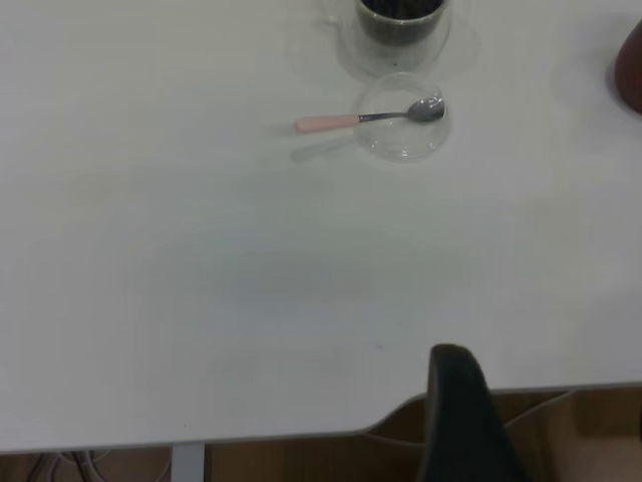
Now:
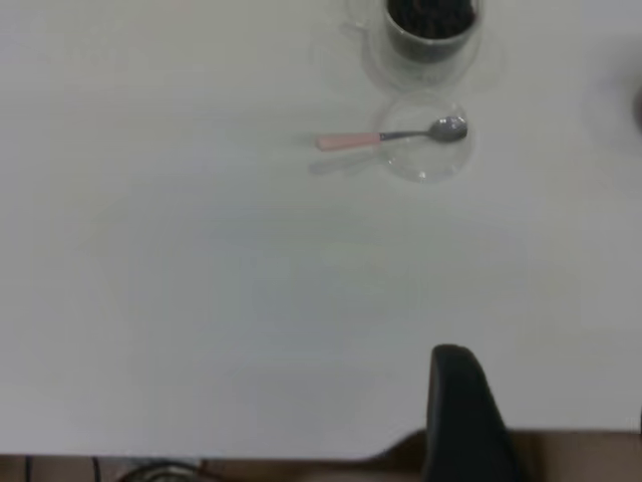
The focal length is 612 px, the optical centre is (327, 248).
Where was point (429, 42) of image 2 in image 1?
[401, 22]
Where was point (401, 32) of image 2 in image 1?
[374, 16]
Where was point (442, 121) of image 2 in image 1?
[420, 102]
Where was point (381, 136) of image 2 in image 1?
[360, 117]
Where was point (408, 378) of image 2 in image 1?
[402, 350]
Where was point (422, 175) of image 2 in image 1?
[404, 153]
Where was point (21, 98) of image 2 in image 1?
[3, 104]
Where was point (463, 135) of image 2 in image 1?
[441, 114]
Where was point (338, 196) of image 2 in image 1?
[321, 179]
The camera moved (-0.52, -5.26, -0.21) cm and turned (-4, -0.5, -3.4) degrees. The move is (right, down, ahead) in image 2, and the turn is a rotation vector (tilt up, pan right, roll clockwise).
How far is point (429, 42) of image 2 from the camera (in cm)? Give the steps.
In image 1: (401, 22)
Lens distortion: small
Without the rotation = (401, 22) rotated by (4, 0.5, 3.4) degrees = (424, -23)
Parallax in y = -23 - 42 = -65 px
Pixels from centre = -23 - 248 = -271 px
Depth = (focal length * move down - pixels from centre * move ahead) / parallax = (612 * (-5.26) - (-271) * (-0.21)) / (-65) = (-3219.12 - 56.91) / (-65) = -3276.03 / (-65) = 50.4 cm
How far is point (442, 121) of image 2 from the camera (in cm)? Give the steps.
In image 1: (420, 102)
Lens distortion: small
Without the rotation = (420, 102) rotated by (4, 0.5, 3.4) degrees = (437, 62)
Parallax in y = 62 - 121 = -59 px
Pixels from centre = 62 - 248 = -186 px
Depth = (focal length * move down - pixels from centre * move ahead) / parallax = (612 * (-5.26) - (-186) * (-0.21)) / (-59) = (-3219.12 - 39.06) / (-59) = -3258.18 / (-59) = 55.2 cm
